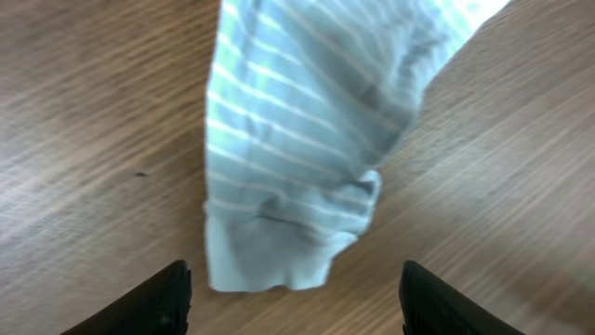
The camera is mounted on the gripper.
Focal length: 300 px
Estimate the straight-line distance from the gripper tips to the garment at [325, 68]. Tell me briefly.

roughly 9.2 centimetres

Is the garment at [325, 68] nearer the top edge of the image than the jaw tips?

yes

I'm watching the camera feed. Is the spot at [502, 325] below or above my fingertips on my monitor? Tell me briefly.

In the camera image, the spot at [502, 325] is below the fingertips.

